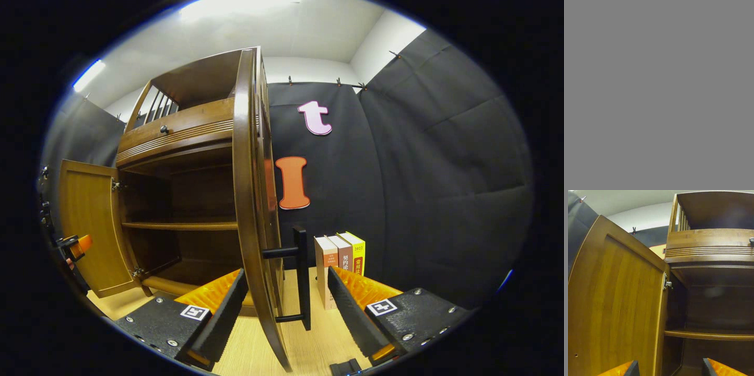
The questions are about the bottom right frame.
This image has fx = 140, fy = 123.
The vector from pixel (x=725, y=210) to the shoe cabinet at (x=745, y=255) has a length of 55cm.
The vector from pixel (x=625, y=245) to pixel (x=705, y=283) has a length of 51cm.
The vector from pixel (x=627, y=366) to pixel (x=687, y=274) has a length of 44cm.
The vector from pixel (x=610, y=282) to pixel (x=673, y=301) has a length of 29cm.
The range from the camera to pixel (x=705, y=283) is 66cm.
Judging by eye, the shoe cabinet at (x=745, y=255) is 34cm from the camera.
